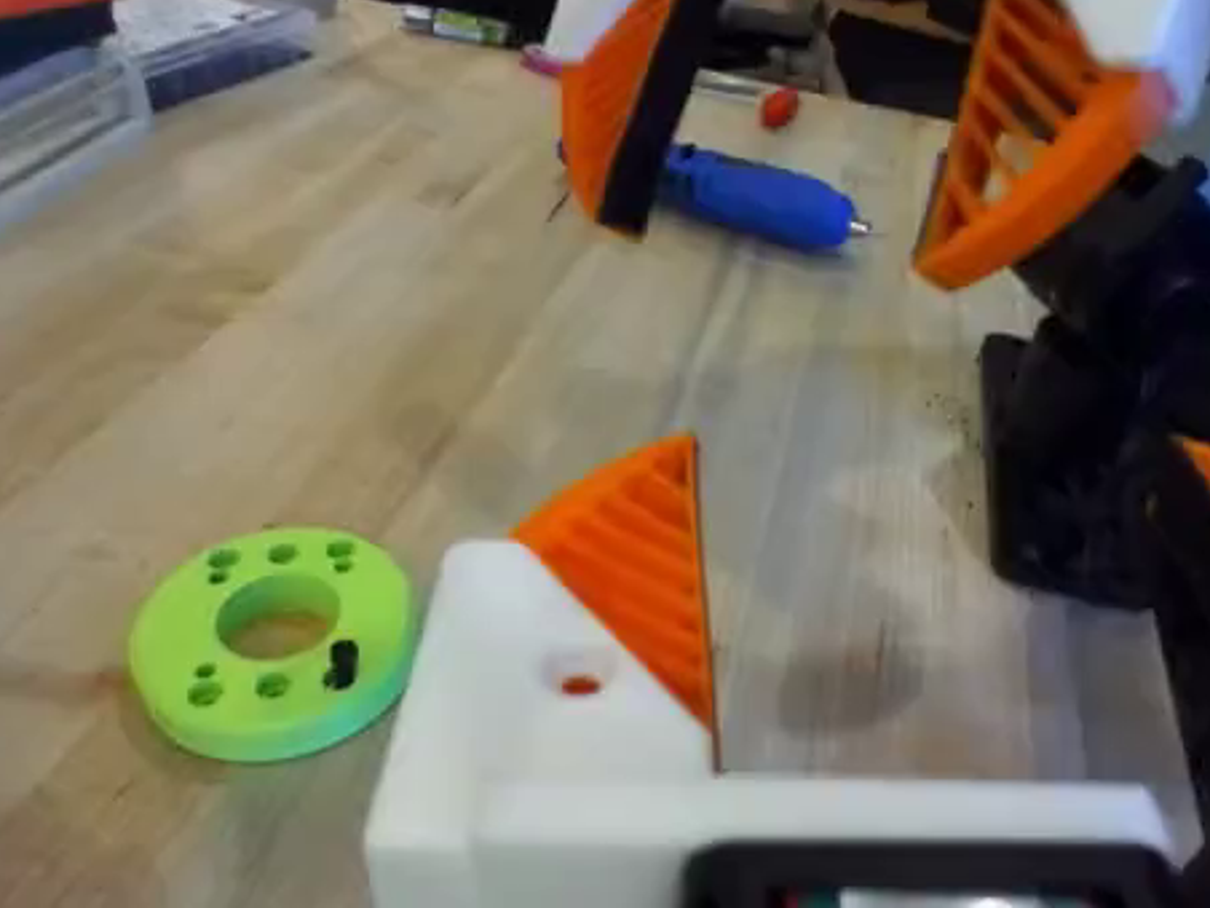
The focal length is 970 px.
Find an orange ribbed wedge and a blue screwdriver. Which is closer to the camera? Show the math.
Orange ribbed wedge: at (635, 571), depth ≈ 15.4 cm
Blue screwdriver: at (750, 194), depth ≈ 61.9 cm
Comparison: 15.4 < 61.9
Closer to the camera: orange ribbed wedge
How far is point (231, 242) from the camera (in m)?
0.55
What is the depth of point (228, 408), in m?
0.43
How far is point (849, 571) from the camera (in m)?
0.41
